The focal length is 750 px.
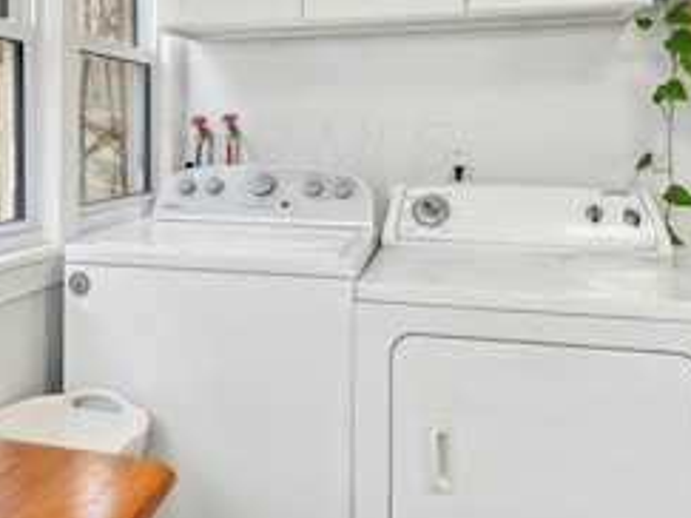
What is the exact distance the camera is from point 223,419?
1760mm

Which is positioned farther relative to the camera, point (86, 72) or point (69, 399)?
point (86, 72)

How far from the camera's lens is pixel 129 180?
2521mm

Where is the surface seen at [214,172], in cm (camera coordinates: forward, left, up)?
(229, 41, 28)

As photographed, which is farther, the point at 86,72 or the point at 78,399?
the point at 86,72

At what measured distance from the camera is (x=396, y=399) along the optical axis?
168 centimetres

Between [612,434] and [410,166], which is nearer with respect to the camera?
[612,434]

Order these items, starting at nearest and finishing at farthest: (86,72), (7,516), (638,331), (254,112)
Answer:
(7,516)
(638,331)
(86,72)
(254,112)

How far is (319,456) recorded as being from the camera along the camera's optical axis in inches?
68.6

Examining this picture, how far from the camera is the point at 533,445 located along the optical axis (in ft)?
5.39

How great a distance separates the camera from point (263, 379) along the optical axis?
1735 millimetres

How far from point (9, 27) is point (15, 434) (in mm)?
947

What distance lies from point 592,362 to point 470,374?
0.78ft

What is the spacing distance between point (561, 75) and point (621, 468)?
1278 millimetres

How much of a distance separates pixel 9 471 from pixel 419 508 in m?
1.08

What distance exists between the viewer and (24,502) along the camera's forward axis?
737 mm

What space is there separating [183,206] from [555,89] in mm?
1236

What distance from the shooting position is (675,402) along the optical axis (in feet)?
5.20

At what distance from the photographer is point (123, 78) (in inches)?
94.7

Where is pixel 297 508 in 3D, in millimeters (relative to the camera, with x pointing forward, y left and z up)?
(1771, 119, -533)

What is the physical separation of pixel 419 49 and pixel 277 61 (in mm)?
485

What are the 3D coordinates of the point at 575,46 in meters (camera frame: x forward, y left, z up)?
(2.40, -0.72, 0.68)

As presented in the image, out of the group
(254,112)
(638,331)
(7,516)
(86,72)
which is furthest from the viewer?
(254,112)
